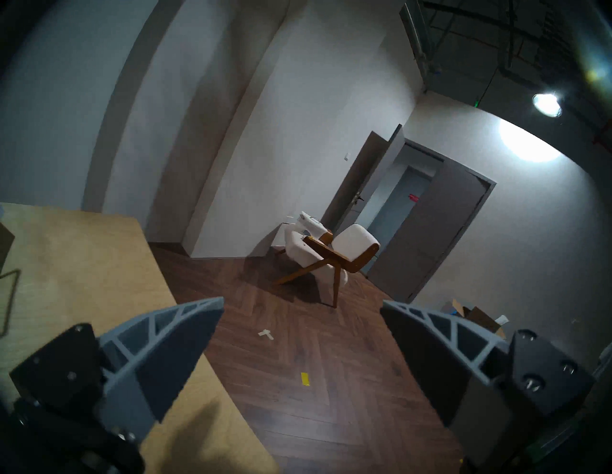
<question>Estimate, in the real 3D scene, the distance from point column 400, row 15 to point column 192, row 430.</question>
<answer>3.37 m</answer>
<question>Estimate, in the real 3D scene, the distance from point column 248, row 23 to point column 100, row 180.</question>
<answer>1.32 m</answer>
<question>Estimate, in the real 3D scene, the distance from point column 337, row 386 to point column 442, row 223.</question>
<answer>2.61 m</answer>
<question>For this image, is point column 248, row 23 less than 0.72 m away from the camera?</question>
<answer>no</answer>
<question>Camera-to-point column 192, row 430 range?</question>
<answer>0.23 m</answer>
